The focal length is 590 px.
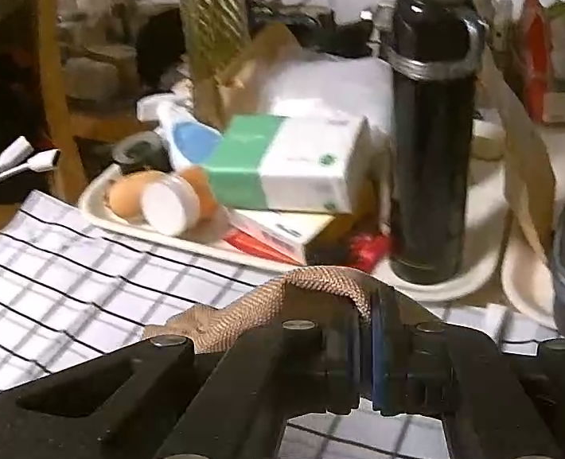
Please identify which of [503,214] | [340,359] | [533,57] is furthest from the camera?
[533,57]

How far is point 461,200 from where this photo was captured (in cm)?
45.8

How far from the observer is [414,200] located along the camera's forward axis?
0.46m

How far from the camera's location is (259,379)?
0.08m

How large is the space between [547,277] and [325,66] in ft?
1.15

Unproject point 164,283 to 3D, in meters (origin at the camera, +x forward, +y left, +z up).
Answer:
(0.540, 0.108, -0.050)

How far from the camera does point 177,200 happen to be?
1.794ft

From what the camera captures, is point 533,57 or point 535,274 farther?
point 533,57

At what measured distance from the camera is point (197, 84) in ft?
2.28

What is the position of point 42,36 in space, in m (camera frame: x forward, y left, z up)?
(0.816, 0.369, 0.277)

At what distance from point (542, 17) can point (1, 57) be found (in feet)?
2.60

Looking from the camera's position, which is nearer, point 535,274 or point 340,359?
point 340,359

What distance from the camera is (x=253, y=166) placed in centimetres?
52.4

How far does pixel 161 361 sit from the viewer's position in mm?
85

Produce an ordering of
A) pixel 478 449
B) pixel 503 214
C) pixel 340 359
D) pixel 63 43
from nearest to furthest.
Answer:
pixel 478 449, pixel 340 359, pixel 503 214, pixel 63 43

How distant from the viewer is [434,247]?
479 millimetres

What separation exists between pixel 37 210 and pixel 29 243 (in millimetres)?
58

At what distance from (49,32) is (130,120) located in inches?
9.23

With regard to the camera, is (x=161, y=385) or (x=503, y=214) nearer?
(x=161, y=385)

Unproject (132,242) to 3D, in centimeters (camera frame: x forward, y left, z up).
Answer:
(59.1, 15.1, -1.5)

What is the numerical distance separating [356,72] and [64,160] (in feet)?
1.69

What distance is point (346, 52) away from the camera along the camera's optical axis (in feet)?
2.77

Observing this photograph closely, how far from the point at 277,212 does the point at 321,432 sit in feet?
0.71
